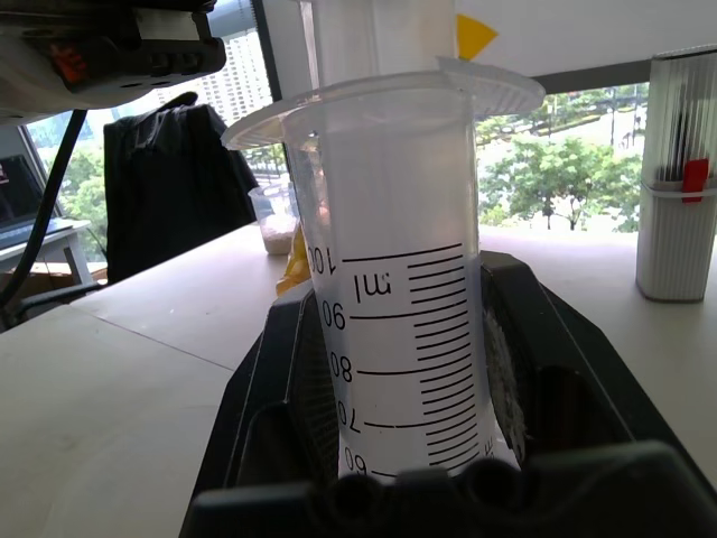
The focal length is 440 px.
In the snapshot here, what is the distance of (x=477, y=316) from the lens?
8.4 centimetres

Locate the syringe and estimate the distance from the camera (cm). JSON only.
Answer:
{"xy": [394, 281], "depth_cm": 7.7}

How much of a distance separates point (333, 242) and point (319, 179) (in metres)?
0.011

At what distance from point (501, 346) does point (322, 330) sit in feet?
0.111

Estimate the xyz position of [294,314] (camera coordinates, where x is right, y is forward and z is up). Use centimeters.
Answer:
(-1.1, 8.1, -0.8)

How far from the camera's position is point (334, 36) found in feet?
0.246

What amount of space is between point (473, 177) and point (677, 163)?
35.0 centimetres

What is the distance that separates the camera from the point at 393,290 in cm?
7.7

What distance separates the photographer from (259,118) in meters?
0.079

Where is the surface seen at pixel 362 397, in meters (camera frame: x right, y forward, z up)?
(0.002, 0.084, -0.024)

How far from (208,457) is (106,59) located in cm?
10.7

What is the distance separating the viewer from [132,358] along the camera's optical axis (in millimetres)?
452

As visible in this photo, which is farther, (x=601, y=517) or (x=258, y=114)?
(x=258, y=114)

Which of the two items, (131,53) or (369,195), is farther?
(131,53)

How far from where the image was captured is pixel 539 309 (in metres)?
0.069

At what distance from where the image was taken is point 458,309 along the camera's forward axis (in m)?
0.080

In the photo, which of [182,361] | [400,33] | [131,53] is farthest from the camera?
[182,361]

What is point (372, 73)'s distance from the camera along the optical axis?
75mm
